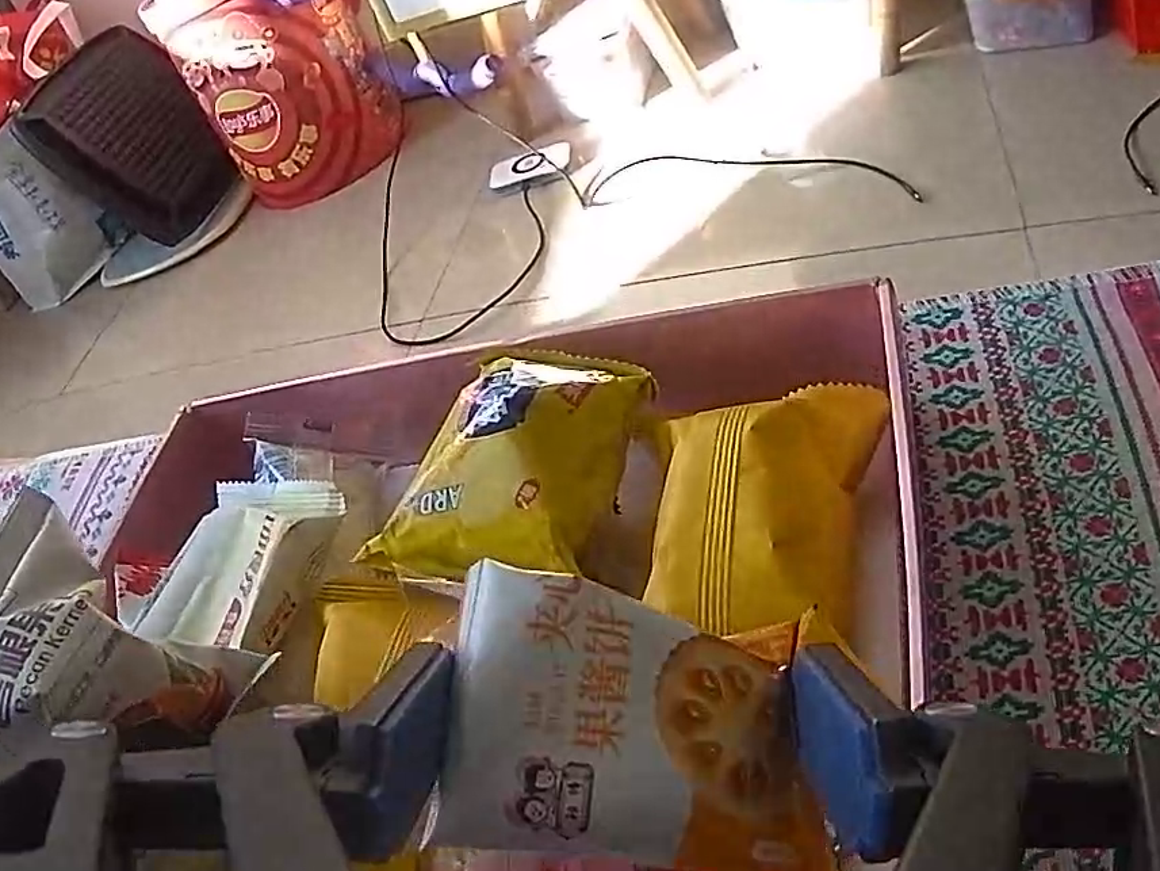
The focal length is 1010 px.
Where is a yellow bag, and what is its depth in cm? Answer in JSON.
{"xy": [754, 537], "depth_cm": 21.6}
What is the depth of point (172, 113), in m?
1.336
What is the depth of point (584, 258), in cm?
99.4
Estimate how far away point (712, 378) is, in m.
0.292
